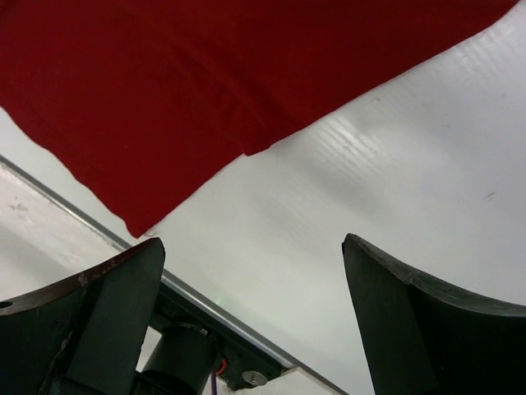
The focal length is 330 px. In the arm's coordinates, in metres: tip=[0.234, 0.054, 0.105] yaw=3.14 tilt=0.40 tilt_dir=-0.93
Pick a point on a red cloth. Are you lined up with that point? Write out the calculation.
Red cloth: at (146, 94)
Spot straight below the gripper: (286, 166)
Gap right in the image ≈ -0.092 m
Gap up in the image ≈ 0.044 m
Image right, in the arm's axes = (cos(yaw), sin(yaw)) = (cos(3.14), sin(3.14)) = (-1.000, 0.002)
Image up, in the arm's axes = (-sin(yaw), cos(yaw)) = (-0.002, -1.000)
Move = gap right * image right + gap up * image up = -0.092 * (-1.000, 0.002) + 0.044 * (-0.002, -1.000) = (0.092, -0.044) m
Goal = tip + move = (0.234, 0.054) + (0.092, -0.044) = (0.326, 0.010) m
Length of the move = sqrt(0.092^2 + (-0.044)^2) = 0.102 m
Lined up (within 0.02 m)? 0.102 >= 0.02, so no
